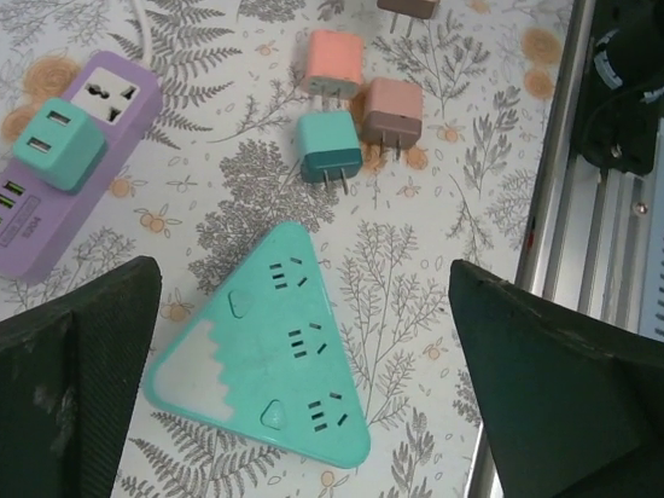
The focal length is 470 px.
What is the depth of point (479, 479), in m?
0.31
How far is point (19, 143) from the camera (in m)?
0.25
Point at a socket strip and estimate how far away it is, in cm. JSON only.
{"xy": [22, 225], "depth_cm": 28.2}
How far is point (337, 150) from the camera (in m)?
0.33
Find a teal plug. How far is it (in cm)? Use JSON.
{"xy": [63, 144], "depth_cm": 25.3}
